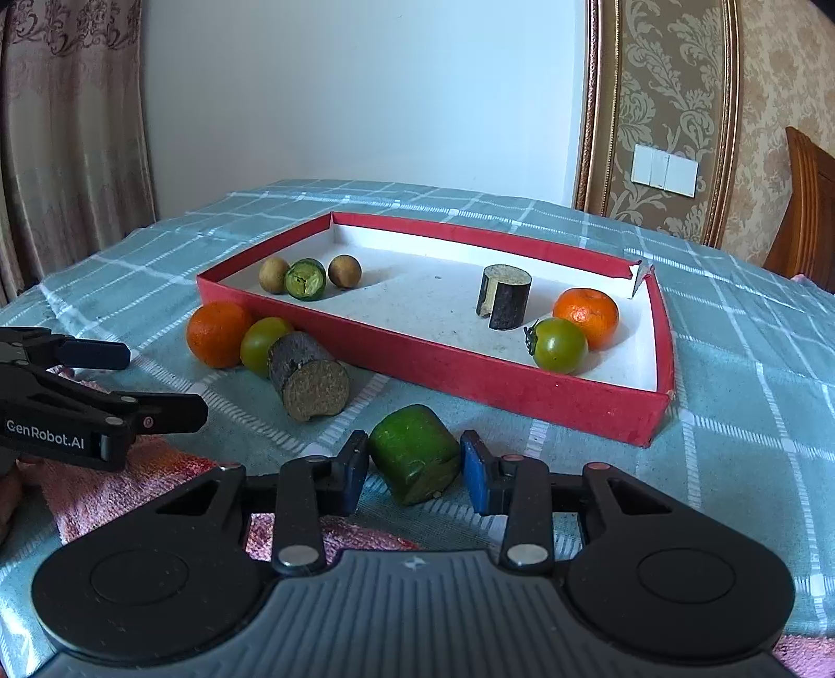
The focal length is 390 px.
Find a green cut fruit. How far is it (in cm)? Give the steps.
Position in the image: (416, 455)
Endpoints: (380, 473), (450, 433)
Size in pixels = √((450 - 380)² + (473 - 433)²) = 81 px
True size ≈ 2.9 cm
Distance from the camera = focal length · true size / size in pixels = 390 · 2.9 / 81 = 14.0 cm
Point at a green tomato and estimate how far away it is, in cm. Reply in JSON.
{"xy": [558, 344], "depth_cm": 20.4}
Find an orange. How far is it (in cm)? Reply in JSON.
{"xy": [589, 309], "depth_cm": 22.7}
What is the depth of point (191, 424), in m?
0.16
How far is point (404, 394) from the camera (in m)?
0.21
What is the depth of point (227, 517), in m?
0.07
